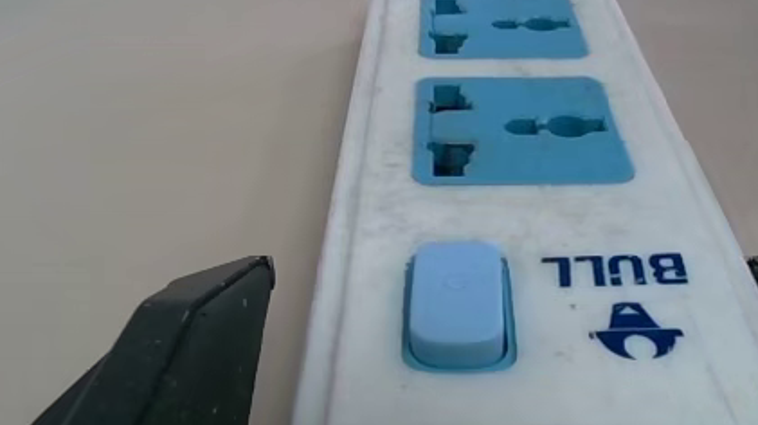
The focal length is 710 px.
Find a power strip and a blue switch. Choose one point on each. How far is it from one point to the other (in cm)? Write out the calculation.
Power strip: at (553, 393), depth ≈ 7.5 cm
Blue switch: at (458, 285), depth ≈ 8.3 cm
Difference in the image plane ≈ 1.5 cm
Depth difference = 8.3 − 7.5 = 0.8 cm
Straight-line distance = √(difference in the image plane² + depth difference²) = √(1.5² + 0.8²) = 1.7 cm
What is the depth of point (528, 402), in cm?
7.5
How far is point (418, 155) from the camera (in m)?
0.11
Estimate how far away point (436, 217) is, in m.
0.10
